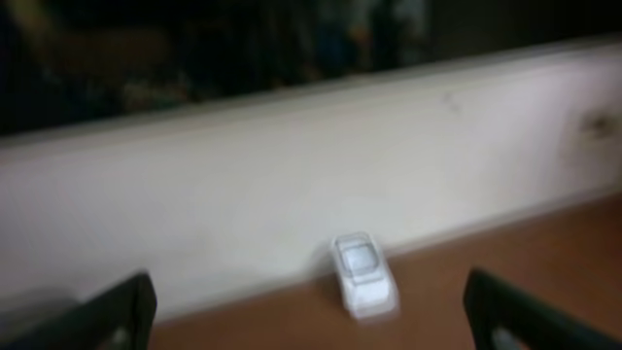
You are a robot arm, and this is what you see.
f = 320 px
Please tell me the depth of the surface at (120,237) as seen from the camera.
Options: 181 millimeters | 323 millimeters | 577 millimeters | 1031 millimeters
577 millimeters
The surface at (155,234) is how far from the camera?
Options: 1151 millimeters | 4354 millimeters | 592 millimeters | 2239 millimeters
592 millimeters
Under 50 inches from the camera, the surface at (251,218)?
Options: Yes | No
Yes
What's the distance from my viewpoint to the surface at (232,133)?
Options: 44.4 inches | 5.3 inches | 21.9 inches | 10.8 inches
21.9 inches
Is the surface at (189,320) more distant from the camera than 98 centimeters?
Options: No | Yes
No
